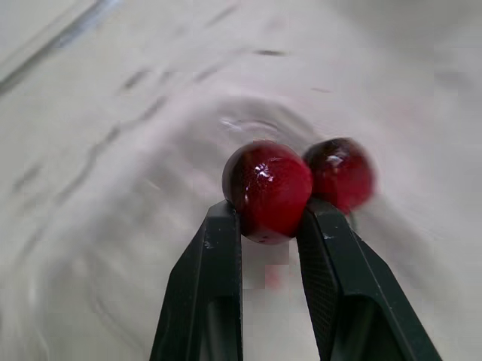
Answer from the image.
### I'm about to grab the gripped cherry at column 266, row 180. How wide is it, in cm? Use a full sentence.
A gripper closing on the gripped cherry at column 266, row 180 needs an opening of about 2.6 centimeters.

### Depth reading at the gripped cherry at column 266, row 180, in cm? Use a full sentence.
From the lens, the gripped cherry at column 266, row 180 is about 7.9 centimeters away.

